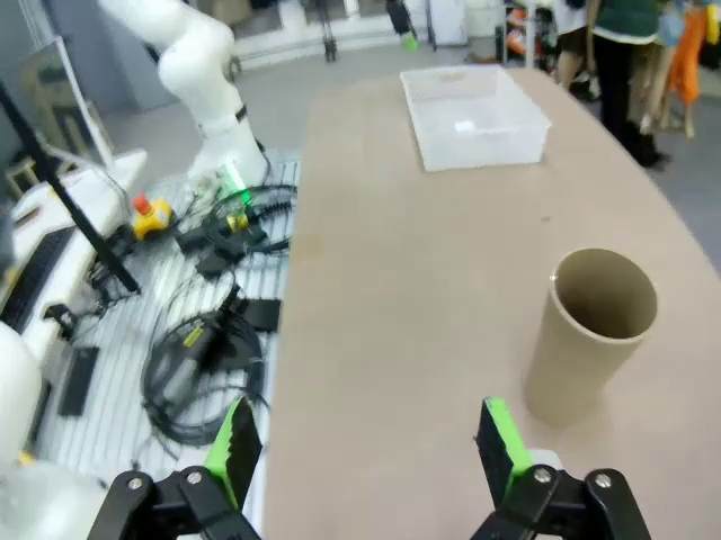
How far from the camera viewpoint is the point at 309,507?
0.33 m

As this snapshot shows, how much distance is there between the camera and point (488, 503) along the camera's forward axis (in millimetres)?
306

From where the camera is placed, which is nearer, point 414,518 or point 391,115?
point 414,518

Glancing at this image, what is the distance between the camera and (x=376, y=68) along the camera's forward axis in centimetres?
322.5

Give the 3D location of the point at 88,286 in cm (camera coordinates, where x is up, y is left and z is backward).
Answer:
(-0.5, 62.1, -78.0)

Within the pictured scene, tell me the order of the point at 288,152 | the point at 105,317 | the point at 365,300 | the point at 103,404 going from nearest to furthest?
the point at 365,300 < the point at 103,404 < the point at 105,317 < the point at 288,152

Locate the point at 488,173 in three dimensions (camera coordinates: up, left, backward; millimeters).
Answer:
(173, -196, -602)

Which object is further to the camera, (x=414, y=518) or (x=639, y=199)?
(x=639, y=199)

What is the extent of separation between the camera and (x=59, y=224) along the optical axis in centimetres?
89.0

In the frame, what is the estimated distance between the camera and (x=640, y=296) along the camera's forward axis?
10.07 inches

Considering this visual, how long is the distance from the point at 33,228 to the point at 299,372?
1.06 meters

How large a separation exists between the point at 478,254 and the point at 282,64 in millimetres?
4021

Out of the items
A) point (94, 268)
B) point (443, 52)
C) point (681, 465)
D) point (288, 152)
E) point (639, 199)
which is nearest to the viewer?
point (681, 465)

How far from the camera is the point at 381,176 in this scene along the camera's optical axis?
2.079 feet

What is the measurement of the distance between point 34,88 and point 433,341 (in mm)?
1221

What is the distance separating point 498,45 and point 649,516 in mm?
3652

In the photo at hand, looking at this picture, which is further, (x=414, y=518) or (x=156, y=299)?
(x=156, y=299)

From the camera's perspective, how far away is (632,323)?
0.27m

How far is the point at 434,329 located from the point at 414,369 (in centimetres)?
5.4

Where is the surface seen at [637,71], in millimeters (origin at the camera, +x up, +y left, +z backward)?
(1169, -1504, -1655)

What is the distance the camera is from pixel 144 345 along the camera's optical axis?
0.66 meters

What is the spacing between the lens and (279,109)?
2881 mm

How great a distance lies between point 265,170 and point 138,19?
0.46 meters
